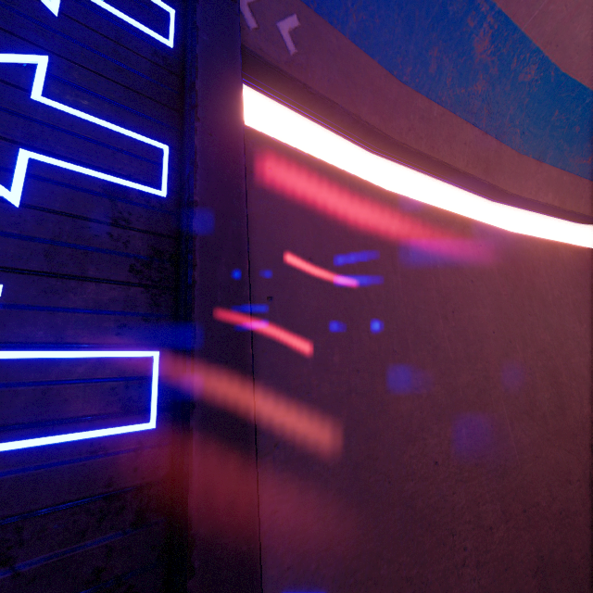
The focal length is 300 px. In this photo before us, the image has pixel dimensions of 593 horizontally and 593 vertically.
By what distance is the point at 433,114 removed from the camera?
16.7ft

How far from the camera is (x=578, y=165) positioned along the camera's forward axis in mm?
7379

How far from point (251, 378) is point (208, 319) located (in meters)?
0.44

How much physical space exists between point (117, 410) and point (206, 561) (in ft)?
2.77

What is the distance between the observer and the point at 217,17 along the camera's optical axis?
248 centimetres

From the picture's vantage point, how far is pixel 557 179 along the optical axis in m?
7.15

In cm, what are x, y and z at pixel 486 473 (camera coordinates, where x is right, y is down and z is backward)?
(263, 245, -410)

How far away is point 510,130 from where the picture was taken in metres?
6.16

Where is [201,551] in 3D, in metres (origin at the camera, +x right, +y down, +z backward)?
(-0.45, 1.21, -1.40)

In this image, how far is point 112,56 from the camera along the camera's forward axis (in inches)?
81.0

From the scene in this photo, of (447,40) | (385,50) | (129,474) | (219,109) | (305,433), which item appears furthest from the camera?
(447,40)

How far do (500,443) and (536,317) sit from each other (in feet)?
10.2

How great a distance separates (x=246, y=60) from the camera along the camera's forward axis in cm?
345

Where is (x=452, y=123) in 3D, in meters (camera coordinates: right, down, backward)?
(2.82, -3.13, -5.36)

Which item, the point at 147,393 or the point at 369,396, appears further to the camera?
the point at 369,396

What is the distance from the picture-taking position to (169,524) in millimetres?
1532

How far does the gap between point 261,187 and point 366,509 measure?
3491 millimetres

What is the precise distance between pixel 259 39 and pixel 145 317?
347 centimetres

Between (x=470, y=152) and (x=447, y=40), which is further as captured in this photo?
(x=470, y=152)

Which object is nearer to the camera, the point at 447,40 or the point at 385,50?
the point at 385,50

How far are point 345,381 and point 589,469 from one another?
5794 millimetres

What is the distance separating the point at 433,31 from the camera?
15.3 feet

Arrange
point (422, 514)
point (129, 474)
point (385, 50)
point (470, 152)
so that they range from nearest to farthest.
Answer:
point (129, 474) → point (422, 514) → point (385, 50) → point (470, 152)
